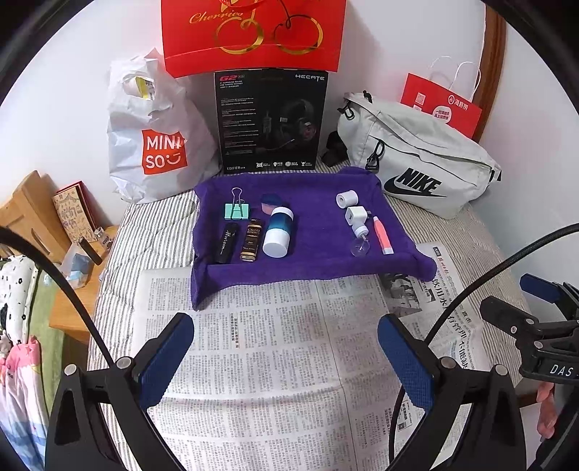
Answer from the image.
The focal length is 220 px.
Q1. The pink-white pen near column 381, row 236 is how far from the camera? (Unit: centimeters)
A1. 35.6 cm.

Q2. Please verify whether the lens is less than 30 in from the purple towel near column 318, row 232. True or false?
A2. True.

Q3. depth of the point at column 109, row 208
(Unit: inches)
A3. 21.9 in.

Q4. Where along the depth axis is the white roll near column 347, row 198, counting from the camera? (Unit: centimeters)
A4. 38.9 cm.

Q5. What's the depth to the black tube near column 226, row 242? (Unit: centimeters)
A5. 33.1 cm.

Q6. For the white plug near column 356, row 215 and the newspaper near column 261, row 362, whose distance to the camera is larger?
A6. The white plug.

